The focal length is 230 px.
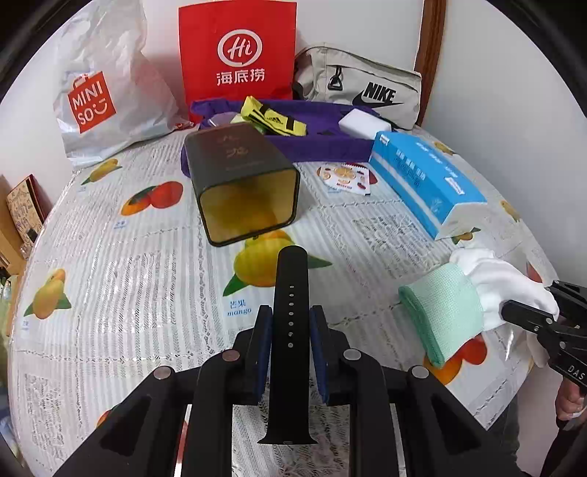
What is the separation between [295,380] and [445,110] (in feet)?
2.778

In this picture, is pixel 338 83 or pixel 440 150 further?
pixel 440 150

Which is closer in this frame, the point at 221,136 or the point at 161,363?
the point at 161,363

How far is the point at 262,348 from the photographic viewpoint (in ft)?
0.284

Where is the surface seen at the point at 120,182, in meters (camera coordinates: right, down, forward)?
(-0.244, -0.105, 0.244)

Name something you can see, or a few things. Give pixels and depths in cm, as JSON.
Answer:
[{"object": "black watch strap", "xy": [291, 294], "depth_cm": 13.2}, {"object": "white block", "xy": [363, 125], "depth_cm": 31.4}, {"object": "purple cloth bag", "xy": [330, 143], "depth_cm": 26.7}, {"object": "Nike pouch", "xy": [363, 88], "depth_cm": 37.7}, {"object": "open dark tin", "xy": [242, 184], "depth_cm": 15.1}, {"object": "yellow sock", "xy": [273, 117], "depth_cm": 29.7}]

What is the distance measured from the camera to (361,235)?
0.205 m

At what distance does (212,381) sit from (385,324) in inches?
5.12

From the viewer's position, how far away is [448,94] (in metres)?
0.452

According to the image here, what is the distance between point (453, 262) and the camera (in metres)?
0.155

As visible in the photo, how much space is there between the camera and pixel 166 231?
193mm

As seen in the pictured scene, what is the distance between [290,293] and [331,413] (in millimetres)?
81

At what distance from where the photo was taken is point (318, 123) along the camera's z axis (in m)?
0.374

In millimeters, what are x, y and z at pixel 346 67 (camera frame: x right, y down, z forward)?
(124, -408, 353)

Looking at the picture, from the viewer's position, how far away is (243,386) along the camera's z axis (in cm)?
6.7

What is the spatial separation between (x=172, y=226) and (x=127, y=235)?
0.054 meters

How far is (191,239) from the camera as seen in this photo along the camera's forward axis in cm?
18.9

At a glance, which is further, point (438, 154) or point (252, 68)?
point (252, 68)
